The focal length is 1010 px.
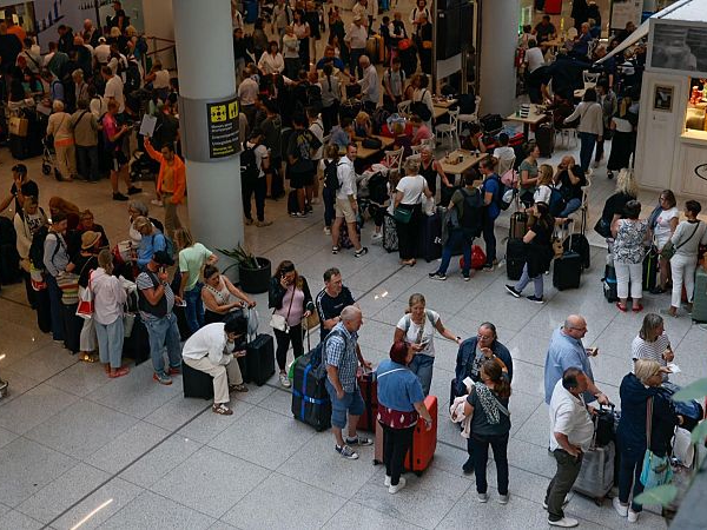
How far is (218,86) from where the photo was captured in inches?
433

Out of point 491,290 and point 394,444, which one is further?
point 491,290

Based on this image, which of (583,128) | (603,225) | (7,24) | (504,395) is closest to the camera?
(504,395)

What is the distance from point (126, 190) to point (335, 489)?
27.5ft

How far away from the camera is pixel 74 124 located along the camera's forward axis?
1495 centimetres

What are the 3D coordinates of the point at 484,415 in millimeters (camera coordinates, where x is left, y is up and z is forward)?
(-927, -1061, 7188)

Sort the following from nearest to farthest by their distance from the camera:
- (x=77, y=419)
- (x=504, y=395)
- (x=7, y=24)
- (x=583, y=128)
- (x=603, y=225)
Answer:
(x=504, y=395) < (x=77, y=419) < (x=603, y=225) < (x=583, y=128) < (x=7, y=24)

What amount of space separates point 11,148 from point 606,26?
15.3 m

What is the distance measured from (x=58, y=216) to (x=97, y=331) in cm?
121

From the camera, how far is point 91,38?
68.4ft

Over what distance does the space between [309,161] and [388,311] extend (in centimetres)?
330

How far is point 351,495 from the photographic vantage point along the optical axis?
25.9 ft

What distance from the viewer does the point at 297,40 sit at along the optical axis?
68.4ft

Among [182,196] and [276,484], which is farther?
[182,196]

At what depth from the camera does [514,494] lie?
25.8 feet

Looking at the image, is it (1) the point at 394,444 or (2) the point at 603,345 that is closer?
(1) the point at 394,444

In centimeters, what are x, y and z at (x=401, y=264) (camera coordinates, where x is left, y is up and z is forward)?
(-58, 1, 1238)

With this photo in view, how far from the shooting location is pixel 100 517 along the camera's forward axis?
7745 mm

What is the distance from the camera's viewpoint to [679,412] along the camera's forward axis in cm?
750

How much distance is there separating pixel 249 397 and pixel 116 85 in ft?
27.3

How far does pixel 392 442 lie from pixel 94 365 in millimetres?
3774

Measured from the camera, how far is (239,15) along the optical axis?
2395 centimetres

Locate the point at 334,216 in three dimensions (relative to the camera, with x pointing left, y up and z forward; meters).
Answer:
(0.26, 0.65, 13.44)
